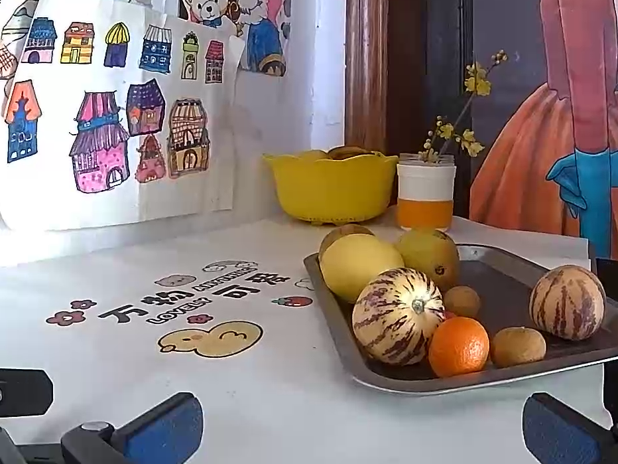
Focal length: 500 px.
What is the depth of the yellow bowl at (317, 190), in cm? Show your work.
Actual span ≈ 16.6 cm
Edges: (276, 187), (392, 187)
Span in pixels = 392 - 276 = 116 px
Depth = focal length * actual span / span in pixels = 500 * 16.6 / 116 = 71.6 cm
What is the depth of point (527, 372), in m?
0.228
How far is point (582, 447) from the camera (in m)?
0.089
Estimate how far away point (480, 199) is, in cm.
98.2
